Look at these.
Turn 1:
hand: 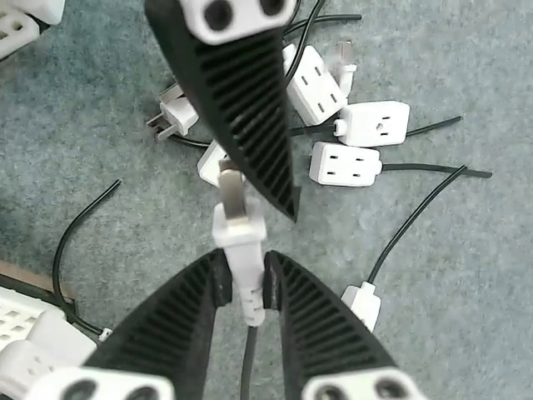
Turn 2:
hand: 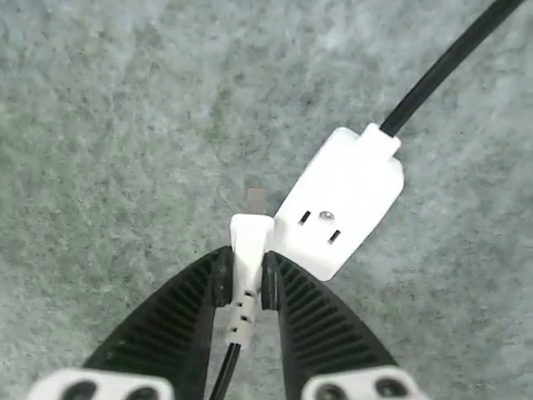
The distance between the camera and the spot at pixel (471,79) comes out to 12.4cm.
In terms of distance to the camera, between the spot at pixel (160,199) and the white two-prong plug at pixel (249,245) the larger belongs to the spot at pixel (160,199).
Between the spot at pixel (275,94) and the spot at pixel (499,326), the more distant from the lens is the spot at pixel (499,326).
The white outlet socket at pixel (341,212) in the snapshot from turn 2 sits 13.9cm from the camera.
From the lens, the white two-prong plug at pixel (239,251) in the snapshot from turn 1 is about 11.6cm away.
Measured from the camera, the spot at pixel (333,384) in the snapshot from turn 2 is 7.5cm away.
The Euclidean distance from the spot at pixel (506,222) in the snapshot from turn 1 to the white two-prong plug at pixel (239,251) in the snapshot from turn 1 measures 34.7cm.
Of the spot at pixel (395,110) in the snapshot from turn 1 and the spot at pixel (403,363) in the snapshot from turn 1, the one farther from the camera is the spot at pixel (403,363) in the snapshot from turn 1.
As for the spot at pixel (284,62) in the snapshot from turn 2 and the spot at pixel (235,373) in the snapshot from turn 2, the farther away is the spot at pixel (235,373) in the snapshot from turn 2.
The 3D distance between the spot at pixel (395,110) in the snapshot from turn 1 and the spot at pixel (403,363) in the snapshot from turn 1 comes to 22.6cm.
